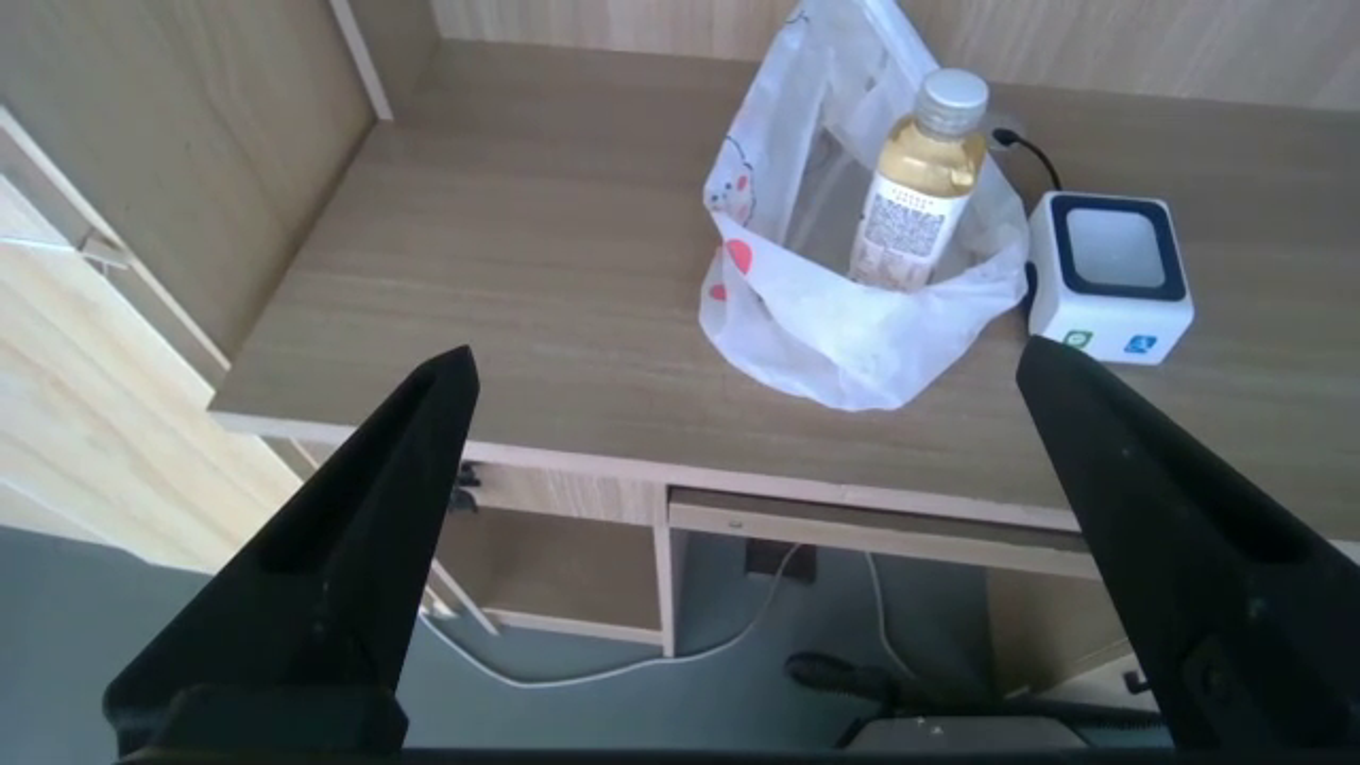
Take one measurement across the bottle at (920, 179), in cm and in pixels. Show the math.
Actual span: about 5.7 cm
Opposite edges: (879, 163), (968, 198)
Apparent span = sqrt((968 - 879)^2 + (198 - 163)^2) = 96 px
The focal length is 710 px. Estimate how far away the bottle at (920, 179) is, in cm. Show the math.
Depth = focal length * actual span / apparent span = 710 * 5.7 / 96 = 42.2 cm
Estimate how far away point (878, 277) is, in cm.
49.1
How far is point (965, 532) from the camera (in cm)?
53.0
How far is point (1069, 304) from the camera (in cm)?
47.1
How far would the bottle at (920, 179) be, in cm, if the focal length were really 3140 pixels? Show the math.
Depth = focal length * actual span / apparent span = 3140 * 5.7 / 96 = 186.4 cm
